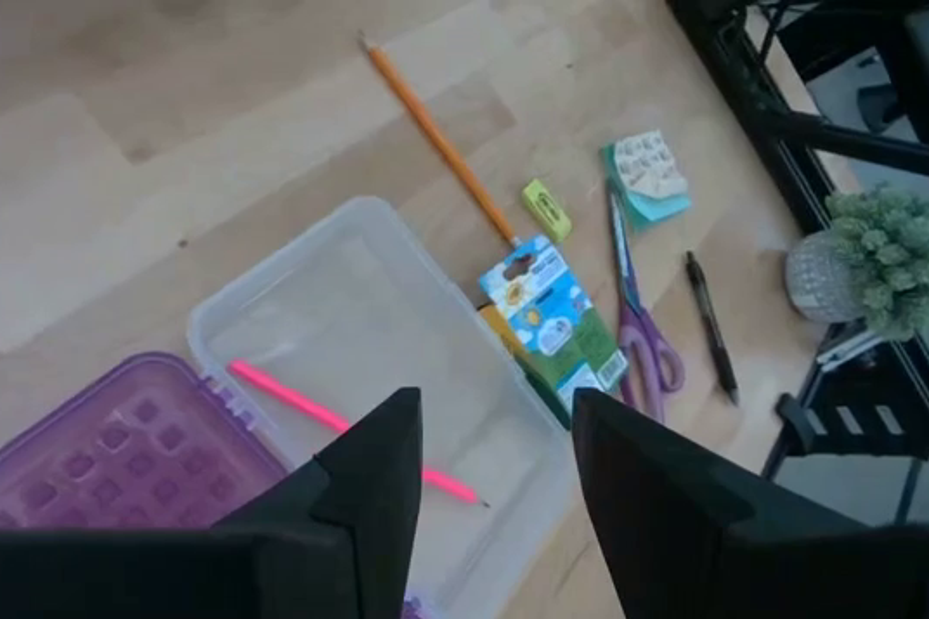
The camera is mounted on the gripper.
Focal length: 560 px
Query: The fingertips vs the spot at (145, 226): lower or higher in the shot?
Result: lower
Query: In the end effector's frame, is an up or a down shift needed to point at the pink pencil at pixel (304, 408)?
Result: down
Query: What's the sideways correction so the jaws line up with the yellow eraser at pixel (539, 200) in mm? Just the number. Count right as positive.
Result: 55
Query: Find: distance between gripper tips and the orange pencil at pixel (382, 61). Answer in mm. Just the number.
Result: 329
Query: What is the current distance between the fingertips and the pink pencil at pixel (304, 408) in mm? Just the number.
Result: 209
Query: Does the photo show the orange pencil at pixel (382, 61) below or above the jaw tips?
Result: above
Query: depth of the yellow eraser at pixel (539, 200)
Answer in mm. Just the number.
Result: 416
